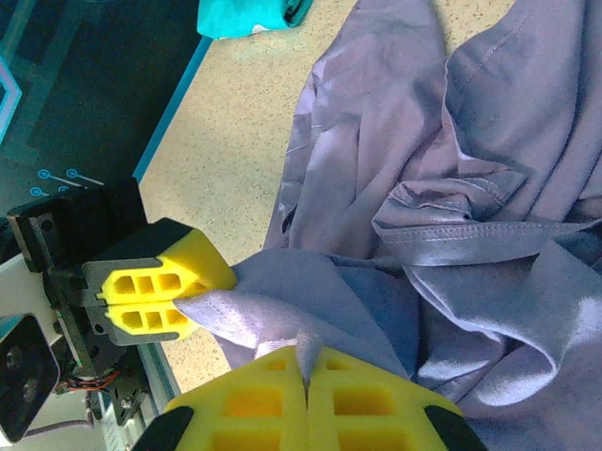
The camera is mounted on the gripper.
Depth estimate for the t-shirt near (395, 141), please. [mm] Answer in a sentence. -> Seen from the camera, the t-shirt near (395, 141) lies at a depth of 249 millimeters.
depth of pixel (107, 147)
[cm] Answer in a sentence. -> Pixel (107, 147) lies at roughly 68.3 centimeters from the camera.
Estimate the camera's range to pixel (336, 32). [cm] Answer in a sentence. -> The range from the camera to pixel (336, 32) is 40.3 centimeters.
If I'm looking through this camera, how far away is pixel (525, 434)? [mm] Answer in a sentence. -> From the viewpoint of this photo, pixel (525, 434) is 169 millimeters away.
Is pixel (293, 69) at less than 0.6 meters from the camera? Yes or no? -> Yes
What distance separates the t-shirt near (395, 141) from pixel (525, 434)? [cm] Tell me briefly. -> Straight-line distance, the t-shirt near (395, 141) to pixel (525, 434): 17.9 centimeters.
